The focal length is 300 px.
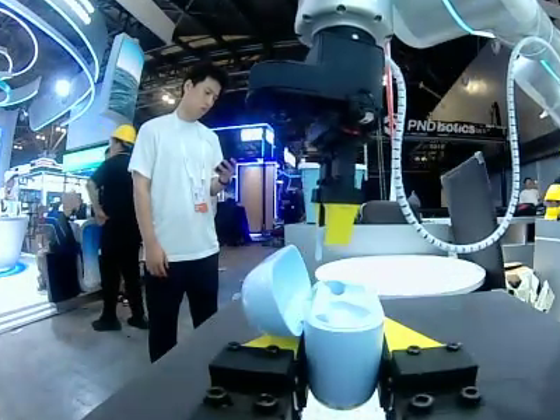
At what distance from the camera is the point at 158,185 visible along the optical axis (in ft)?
3.602

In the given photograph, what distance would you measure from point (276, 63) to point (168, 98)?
255.52 inches

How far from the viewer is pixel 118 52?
2540mm

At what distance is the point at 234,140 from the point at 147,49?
8.877 ft

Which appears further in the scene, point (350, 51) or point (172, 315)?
point (172, 315)

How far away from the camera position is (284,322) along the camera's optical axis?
101mm

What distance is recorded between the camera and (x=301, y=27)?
23.7 cm

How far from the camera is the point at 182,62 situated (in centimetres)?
555.8

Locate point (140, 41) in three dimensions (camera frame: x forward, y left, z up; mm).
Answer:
(3100, 1948, 2133)

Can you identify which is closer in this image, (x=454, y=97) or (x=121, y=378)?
(x=121, y=378)

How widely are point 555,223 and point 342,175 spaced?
6.863 feet

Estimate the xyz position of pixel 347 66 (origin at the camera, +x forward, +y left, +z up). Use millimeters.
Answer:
(215, -51, 117)

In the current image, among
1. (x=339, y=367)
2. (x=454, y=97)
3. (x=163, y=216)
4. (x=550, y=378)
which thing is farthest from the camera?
(x=454, y=97)

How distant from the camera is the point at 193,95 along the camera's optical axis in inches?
45.15

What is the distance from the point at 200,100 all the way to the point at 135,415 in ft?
3.797

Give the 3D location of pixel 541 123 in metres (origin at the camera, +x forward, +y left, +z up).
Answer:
(3.244, -4.155, 1.459)

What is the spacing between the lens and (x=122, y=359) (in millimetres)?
1498

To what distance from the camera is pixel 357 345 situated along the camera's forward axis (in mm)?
90

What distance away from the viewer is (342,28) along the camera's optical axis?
217mm

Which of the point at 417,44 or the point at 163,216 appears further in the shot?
the point at 163,216

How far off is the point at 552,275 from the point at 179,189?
2.282 metres

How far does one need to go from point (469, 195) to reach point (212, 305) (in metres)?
1.190

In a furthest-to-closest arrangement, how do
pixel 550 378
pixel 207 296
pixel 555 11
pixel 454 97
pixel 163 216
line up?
1. pixel 454 97
2. pixel 555 11
3. pixel 207 296
4. pixel 163 216
5. pixel 550 378
